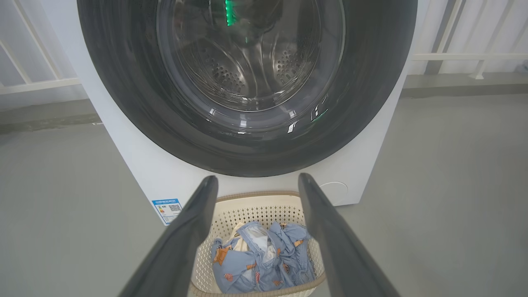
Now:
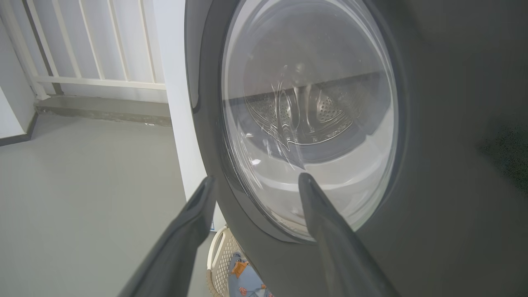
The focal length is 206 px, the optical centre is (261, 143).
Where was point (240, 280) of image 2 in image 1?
[224, 266]
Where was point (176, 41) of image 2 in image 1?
[68, 12]
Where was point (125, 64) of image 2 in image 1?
[50, 60]
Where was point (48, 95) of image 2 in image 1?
out of view
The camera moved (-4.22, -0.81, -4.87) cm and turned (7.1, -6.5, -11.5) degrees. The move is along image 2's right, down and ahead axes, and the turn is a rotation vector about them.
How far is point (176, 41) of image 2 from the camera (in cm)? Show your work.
Same point in image 1: (68, 12)
Lens distortion: too large to triangulate
Depth by eye ~ 37.1 cm
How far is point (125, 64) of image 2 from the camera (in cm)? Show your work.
Same point in image 1: (50, 60)
Lens distortion: too large to triangulate
Depth by eye ~ 118.5 cm
